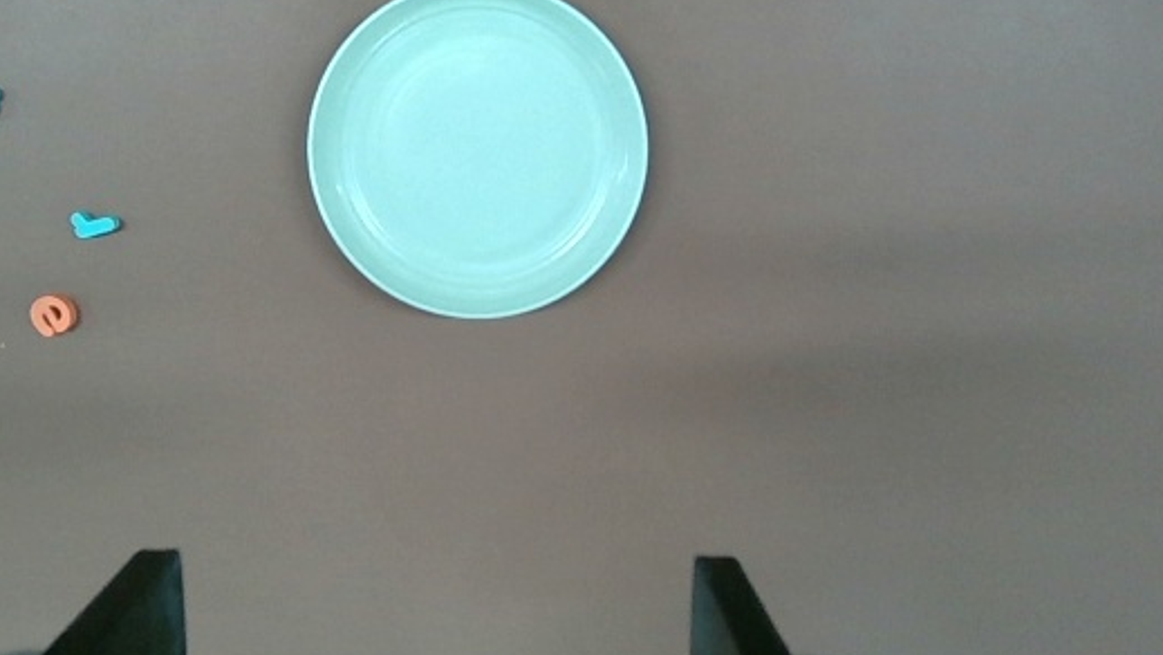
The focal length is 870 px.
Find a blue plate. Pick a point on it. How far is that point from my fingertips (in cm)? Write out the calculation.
Where the fingertips would meet: at (446, 575), depth ≈ 16.4 cm
Blue plate: at (476, 126), depth ≈ 52.5 cm
Forward = object depth − fingertip depth = 52.5 − 16.4 = 36.1 cm
Right of the fingertips ≈ -0.6 cm
Down from the fingertips ≈ -14.0 cm
Distance = √(forward² + right² + down²) = √(36.1² + (-0.6)² + (-14.0)²) = 38.7 cm
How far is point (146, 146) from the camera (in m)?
0.529
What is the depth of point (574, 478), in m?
0.574
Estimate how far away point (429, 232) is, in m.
0.536
